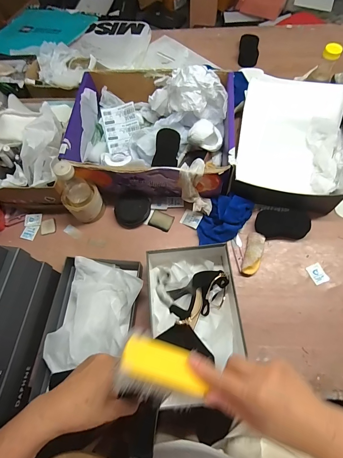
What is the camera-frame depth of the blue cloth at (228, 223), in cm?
67.6
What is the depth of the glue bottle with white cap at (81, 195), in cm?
65.7
